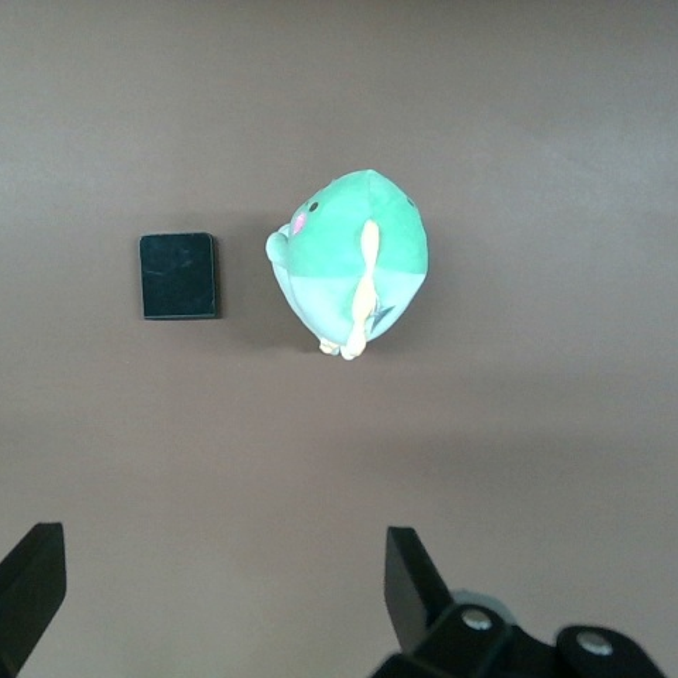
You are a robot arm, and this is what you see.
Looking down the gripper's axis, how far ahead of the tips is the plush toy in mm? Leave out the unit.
216

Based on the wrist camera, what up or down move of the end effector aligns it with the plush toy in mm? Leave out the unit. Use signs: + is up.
91

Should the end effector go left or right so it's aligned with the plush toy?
right

